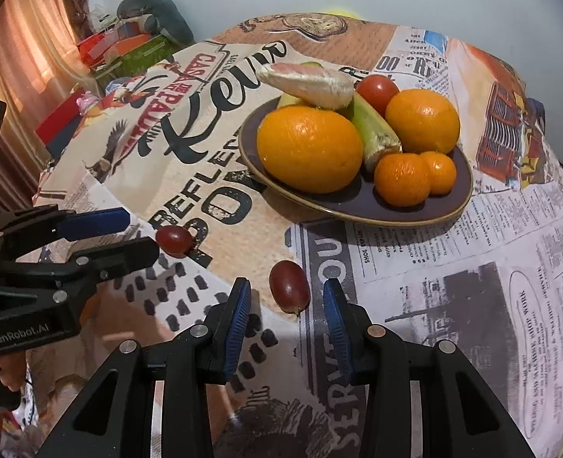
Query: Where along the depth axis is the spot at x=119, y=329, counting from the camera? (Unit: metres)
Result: Approximately 0.12 metres
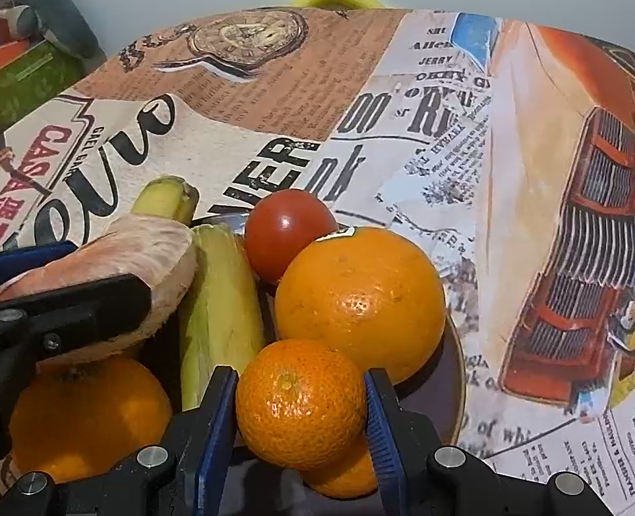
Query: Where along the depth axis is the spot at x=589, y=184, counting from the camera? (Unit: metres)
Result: Approximately 0.22 metres
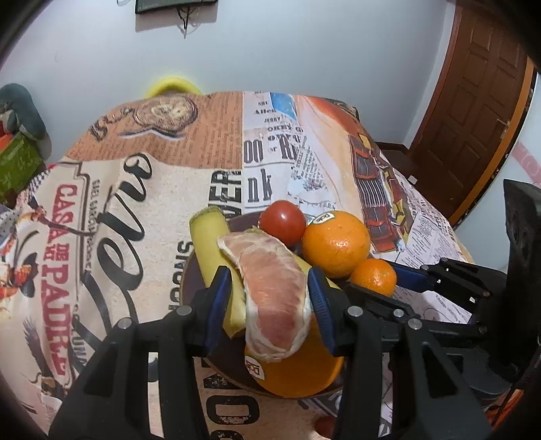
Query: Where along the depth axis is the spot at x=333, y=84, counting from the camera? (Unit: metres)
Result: Approximately 1.13 metres
